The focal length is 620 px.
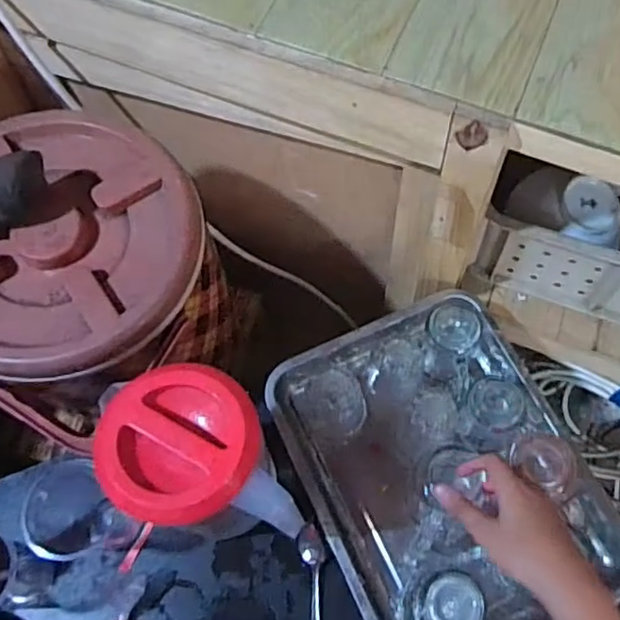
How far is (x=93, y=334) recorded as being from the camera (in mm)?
564

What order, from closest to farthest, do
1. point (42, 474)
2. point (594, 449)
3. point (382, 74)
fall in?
point (382, 74) → point (42, 474) → point (594, 449)

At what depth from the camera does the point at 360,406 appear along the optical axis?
2.363ft

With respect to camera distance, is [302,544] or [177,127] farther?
[177,127]

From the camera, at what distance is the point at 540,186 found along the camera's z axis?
772 millimetres

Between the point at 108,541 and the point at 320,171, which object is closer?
the point at 108,541

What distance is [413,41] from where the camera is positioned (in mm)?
575

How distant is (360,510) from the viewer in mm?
678

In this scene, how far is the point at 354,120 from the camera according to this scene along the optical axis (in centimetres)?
61.8

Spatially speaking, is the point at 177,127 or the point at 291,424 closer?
the point at 291,424

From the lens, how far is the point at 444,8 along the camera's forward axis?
23.29 inches

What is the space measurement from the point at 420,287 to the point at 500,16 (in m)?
0.323

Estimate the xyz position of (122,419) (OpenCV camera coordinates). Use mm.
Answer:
(-147, 87, 503)

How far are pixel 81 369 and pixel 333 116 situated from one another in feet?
1.111

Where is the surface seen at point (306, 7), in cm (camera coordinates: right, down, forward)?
(-0.2, -28.5, 60.3)

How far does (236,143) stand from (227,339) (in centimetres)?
23.8

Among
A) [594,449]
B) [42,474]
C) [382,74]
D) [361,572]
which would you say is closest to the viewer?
[382,74]

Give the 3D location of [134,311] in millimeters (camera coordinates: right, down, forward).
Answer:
(-156, 3, 577)

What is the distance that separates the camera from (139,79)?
2.328 feet

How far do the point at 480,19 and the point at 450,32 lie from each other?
0.036 metres

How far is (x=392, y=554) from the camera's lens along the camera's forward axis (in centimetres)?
65.5

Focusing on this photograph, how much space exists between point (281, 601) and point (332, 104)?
1.665 ft

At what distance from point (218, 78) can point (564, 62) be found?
335 mm
